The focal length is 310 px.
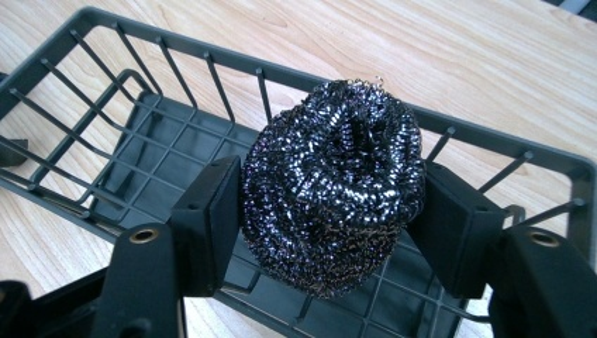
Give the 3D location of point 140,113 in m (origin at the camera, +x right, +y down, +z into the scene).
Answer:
(-0.106, -0.037, 0.204)

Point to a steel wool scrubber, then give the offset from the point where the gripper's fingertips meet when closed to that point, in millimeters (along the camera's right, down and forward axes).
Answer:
(334, 188), offset (-1, -2, -43)

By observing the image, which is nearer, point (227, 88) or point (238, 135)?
point (238, 135)

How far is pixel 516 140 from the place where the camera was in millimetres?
107

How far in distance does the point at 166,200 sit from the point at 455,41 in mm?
266

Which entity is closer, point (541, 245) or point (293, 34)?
point (541, 245)

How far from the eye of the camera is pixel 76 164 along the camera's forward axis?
0.236 meters

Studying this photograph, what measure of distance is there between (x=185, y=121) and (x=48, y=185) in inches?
4.95

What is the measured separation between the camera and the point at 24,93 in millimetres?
140

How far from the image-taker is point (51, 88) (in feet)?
0.886

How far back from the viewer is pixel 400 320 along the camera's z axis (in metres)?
0.155

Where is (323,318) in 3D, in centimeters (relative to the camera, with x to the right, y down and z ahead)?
(1.3, 8.0, 16.3)

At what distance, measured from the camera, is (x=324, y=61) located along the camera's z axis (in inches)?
10.39

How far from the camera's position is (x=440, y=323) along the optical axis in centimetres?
15.2

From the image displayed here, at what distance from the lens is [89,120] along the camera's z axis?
176 millimetres

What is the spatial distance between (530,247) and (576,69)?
27.2 centimetres

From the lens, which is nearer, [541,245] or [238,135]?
[541,245]

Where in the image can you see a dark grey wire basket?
(142, 134)
